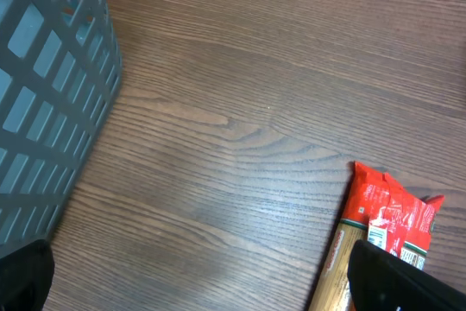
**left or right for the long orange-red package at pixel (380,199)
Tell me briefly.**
Right, no doubt.

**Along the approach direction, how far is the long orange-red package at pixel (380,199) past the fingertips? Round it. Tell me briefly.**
16 cm more.

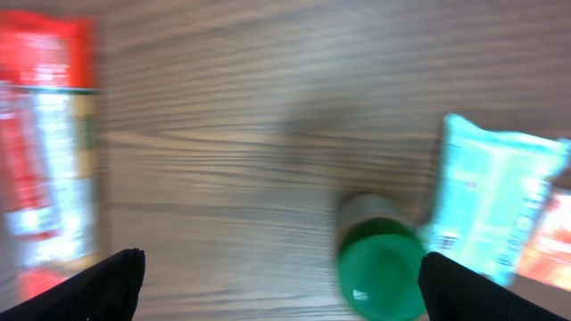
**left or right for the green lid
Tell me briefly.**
Right, no doubt.

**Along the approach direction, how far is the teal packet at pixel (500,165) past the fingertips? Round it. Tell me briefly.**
12 cm more.

